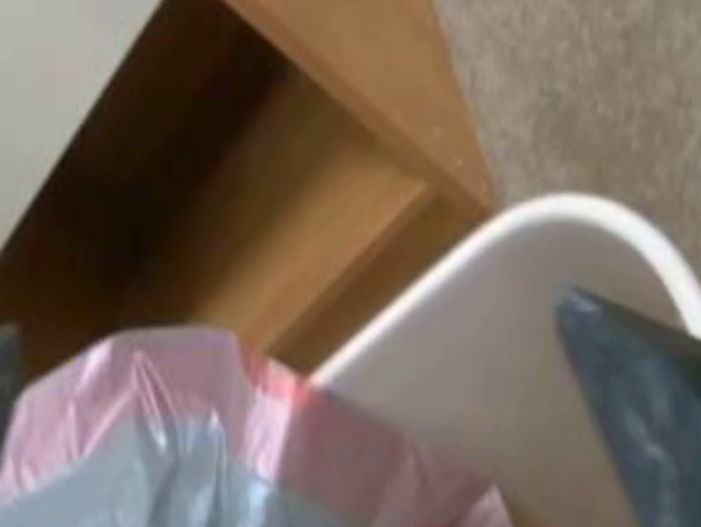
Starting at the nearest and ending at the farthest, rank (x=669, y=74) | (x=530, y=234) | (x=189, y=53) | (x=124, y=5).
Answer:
(x=530, y=234) → (x=124, y=5) → (x=669, y=74) → (x=189, y=53)

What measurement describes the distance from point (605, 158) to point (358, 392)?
33.7 cm

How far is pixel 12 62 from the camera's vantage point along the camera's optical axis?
421mm

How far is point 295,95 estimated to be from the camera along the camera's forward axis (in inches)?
27.35

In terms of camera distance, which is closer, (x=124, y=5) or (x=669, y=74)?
(x=124, y=5)

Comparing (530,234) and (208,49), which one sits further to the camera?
(208,49)

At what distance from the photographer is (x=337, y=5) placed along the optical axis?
53.0 centimetres

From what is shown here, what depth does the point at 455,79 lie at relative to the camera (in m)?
0.658

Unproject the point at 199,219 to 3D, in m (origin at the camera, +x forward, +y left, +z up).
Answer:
(0.751, 0.148, 0.032)

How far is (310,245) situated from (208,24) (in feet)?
0.863

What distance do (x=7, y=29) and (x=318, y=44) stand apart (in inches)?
7.07

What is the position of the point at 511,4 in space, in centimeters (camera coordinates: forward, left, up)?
(64.7, -12.4, 15.4)

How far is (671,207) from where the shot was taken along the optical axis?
1.660 ft

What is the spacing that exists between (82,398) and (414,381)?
117 millimetres

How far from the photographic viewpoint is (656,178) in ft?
1.702

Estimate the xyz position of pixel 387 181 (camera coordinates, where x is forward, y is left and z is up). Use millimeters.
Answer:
(580, -24, 45)

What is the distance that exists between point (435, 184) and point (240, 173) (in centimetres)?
23.5

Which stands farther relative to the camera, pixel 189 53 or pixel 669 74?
pixel 189 53

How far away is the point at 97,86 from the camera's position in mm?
445

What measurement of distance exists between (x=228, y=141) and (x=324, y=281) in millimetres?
209

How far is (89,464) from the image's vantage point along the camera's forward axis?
10.23 inches

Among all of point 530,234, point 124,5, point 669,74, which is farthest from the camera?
point 669,74

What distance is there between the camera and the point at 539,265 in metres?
0.225
